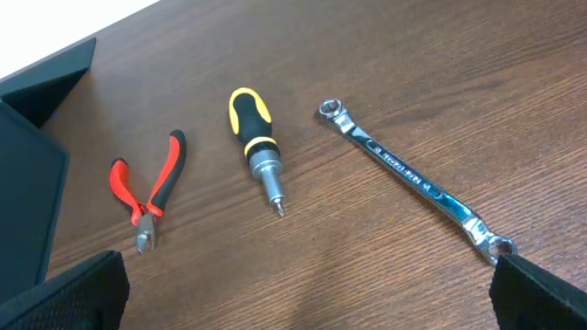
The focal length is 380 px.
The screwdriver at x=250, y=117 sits twenty-one centimetres from the gripper's fingertips.
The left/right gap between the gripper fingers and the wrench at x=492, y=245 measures ten centimetres right.
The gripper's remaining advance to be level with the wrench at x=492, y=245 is nine centimetres.
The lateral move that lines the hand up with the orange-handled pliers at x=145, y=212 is thirteen centimetres left.
